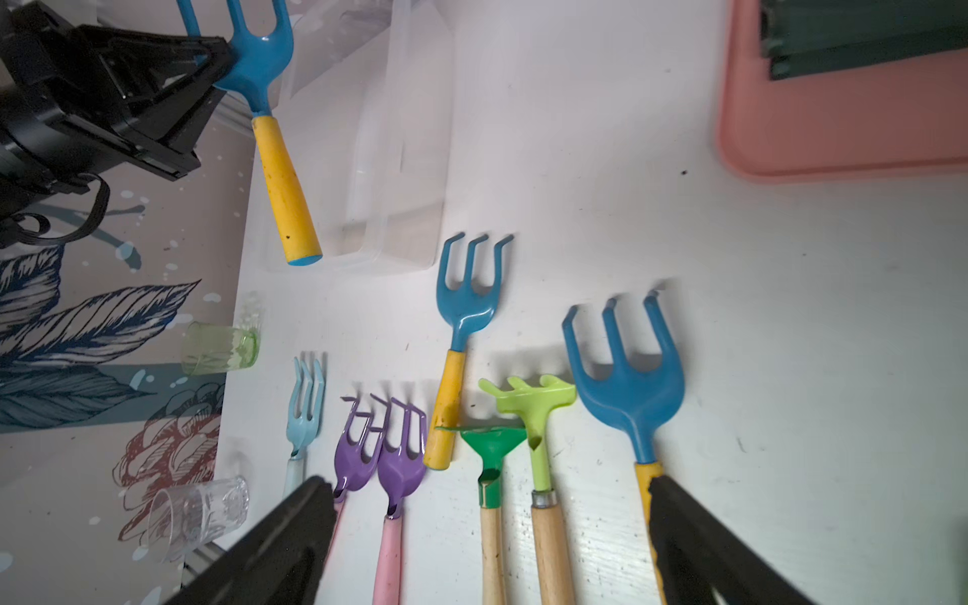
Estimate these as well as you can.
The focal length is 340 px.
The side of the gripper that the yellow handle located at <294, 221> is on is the left.
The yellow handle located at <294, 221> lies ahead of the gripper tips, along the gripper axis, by 18.4 centimetres.
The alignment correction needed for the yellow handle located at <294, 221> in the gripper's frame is 14.1 centimetres to the left and 2.5 centimetres up.
